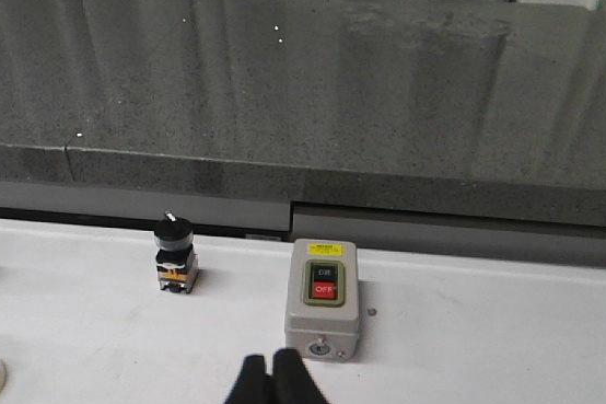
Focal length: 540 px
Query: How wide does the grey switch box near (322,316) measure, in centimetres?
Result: 5.6 cm
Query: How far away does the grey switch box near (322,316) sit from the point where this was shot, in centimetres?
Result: 41.5 cm
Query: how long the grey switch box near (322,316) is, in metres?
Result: 0.107 m
